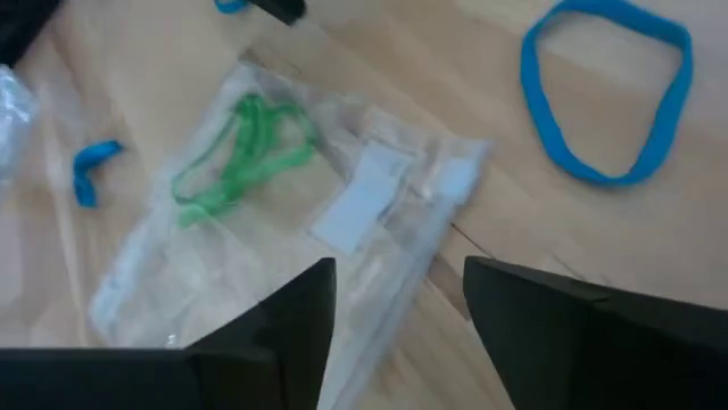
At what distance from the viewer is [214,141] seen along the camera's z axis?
0.206 metres

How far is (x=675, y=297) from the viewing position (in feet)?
0.317

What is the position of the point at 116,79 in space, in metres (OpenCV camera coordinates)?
(-0.196, -0.101, 0.287)

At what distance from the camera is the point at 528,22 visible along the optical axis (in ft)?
0.455

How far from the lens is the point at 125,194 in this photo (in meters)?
0.233

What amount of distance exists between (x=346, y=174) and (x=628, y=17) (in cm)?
11.3

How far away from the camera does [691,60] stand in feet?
0.359

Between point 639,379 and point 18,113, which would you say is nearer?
point 639,379

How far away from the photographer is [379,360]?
128mm

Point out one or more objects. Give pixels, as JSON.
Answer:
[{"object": "green-band bag", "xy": [284, 216]}, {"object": "loose blue band", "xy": [609, 108]}]

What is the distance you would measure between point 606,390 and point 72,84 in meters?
0.424

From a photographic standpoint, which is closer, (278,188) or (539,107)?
(539,107)

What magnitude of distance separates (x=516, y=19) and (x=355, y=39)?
7.4 centimetres

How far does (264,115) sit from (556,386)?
6.90 inches

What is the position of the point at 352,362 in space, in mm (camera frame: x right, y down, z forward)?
(-5, 56, 132)

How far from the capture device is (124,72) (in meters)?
0.283

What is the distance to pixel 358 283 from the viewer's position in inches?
5.52

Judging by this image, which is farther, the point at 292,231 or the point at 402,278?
the point at 292,231
